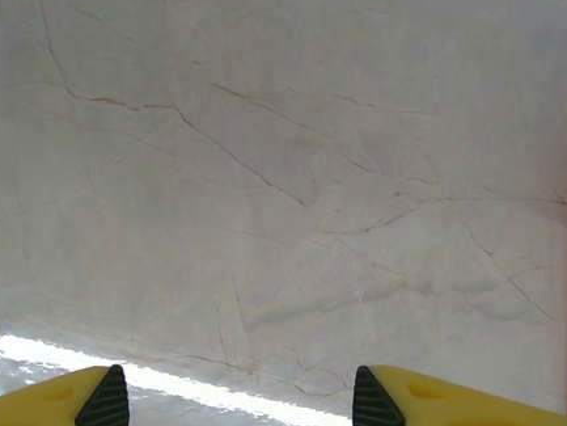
depth of the surface at column 28, row 323	172 mm
the surface at column 372, row 205–the surface at column 174, row 189 distance	76 mm
the surface at column 174, row 189 distance to camera	181 mm
the surface at column 368, row 313 depth	209 mm
the surface at column 355, row 425 range from camera	97 mm
